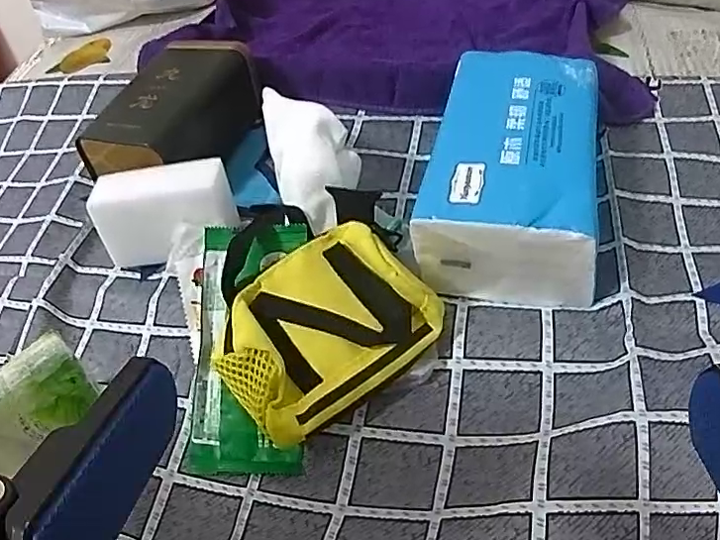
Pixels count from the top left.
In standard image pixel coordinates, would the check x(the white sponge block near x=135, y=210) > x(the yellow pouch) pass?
no
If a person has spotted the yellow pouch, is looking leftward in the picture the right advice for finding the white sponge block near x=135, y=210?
yes
